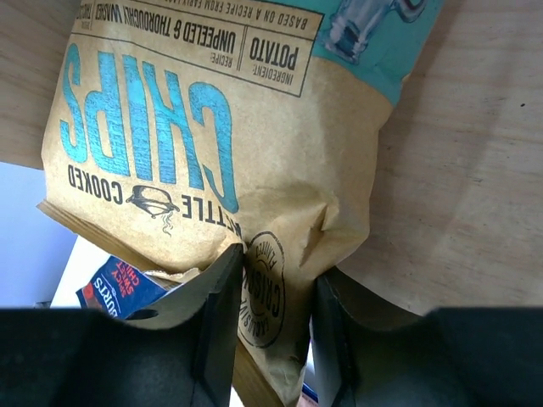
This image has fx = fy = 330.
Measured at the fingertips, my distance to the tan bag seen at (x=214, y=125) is 6.0 cm.
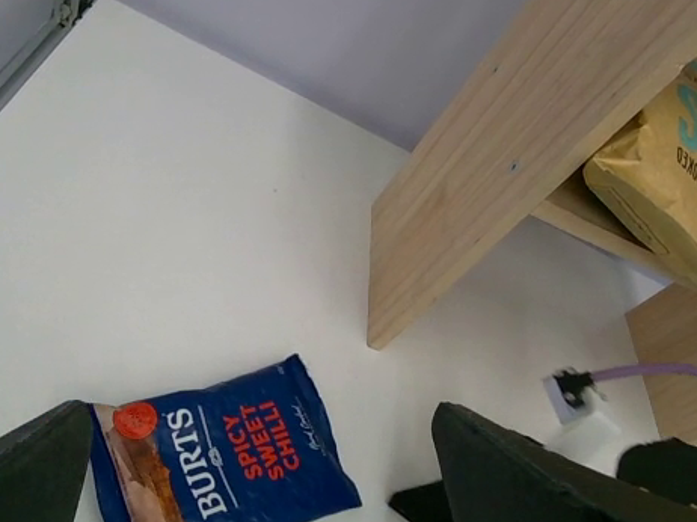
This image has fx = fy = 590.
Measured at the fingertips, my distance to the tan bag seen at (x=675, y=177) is 35.4 cm.
